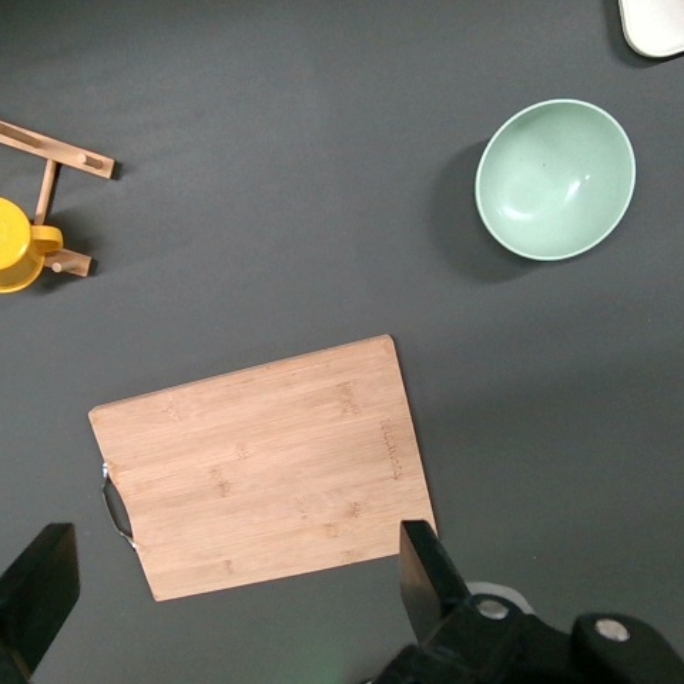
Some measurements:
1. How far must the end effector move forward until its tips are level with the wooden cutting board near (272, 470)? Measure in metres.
0.42 m.
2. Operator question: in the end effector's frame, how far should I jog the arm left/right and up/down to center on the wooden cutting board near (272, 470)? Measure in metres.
0.01 m to the right, then 0.11 m down.
